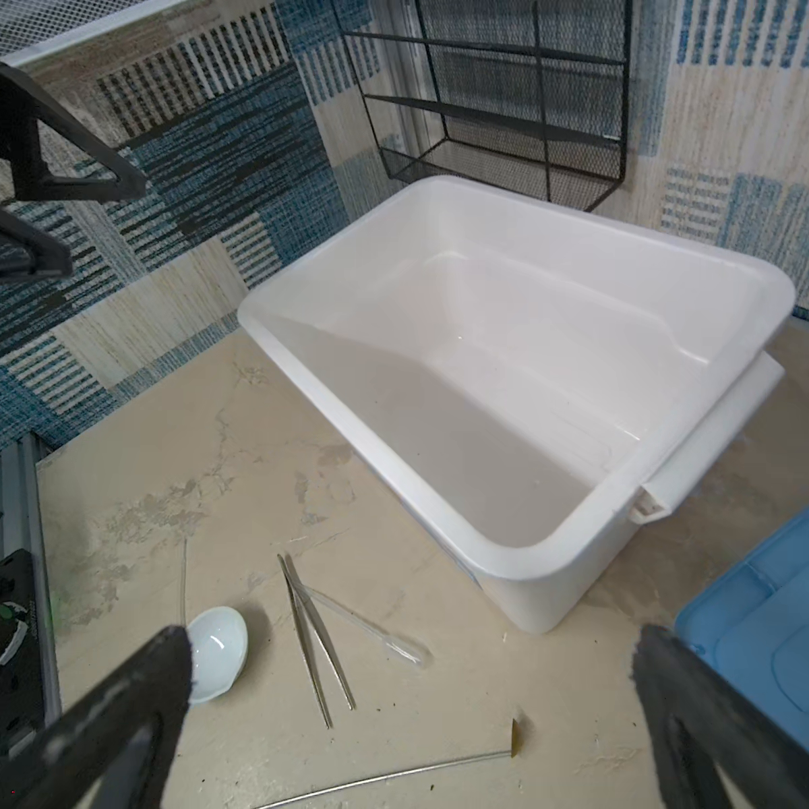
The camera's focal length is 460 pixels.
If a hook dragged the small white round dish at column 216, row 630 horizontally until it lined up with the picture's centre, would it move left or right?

right

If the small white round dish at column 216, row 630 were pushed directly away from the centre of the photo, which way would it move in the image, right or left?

left

